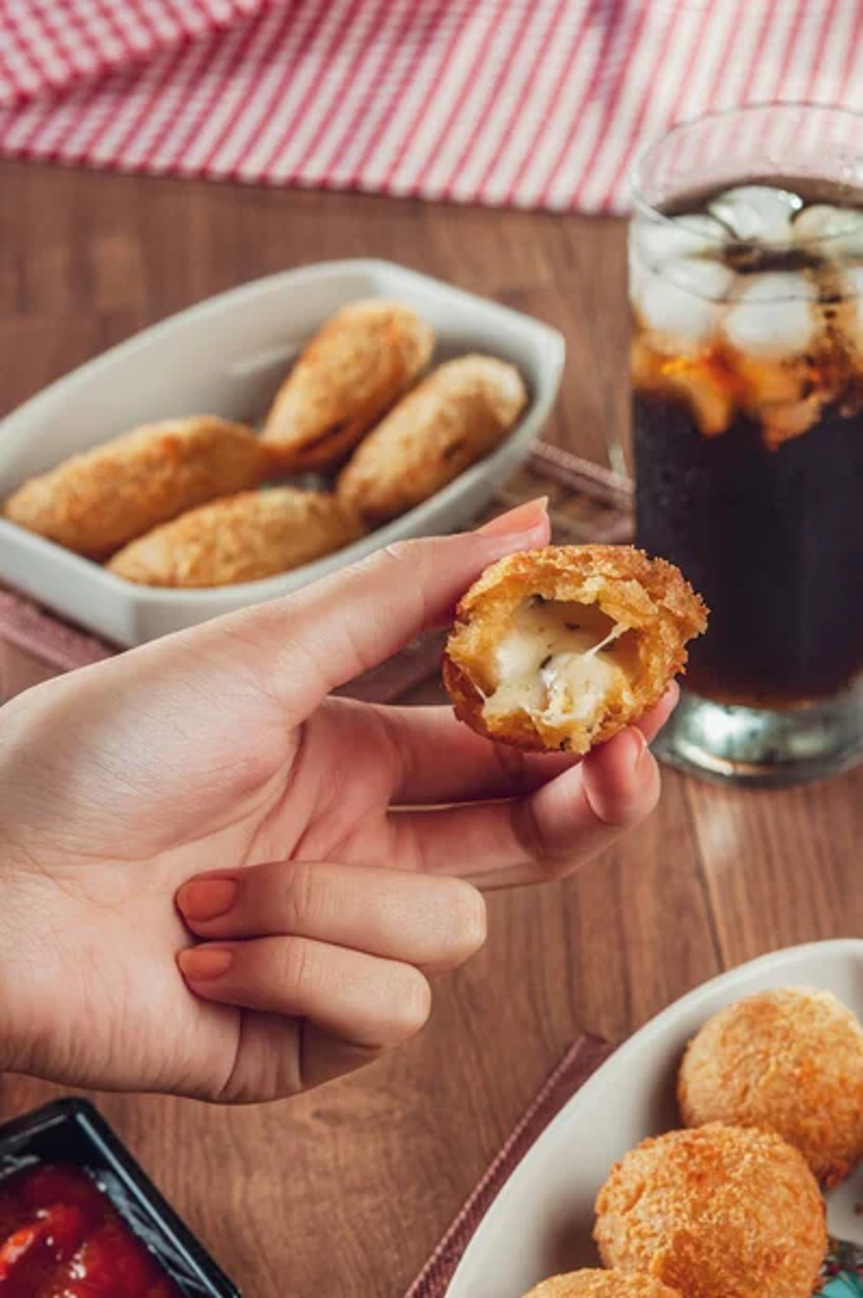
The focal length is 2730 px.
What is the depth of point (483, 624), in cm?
56.6
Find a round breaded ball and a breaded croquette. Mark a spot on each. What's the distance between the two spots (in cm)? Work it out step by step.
Round breaded ball: pixel (714, 1214), depth ≈ 55.9 cm
Breaded croquette: pixel (567, 643), depth ≈ 56.9 cm
Difference across the image ≈ 12.0 cm
Depth difference = 56.9 - 55.9 = 1.0 cm
Distance = √(difference across the image² + depth difference²) = √(12.0² + 1.0²) = 12.0 cm
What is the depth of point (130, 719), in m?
0.557
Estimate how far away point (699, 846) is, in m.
0.690
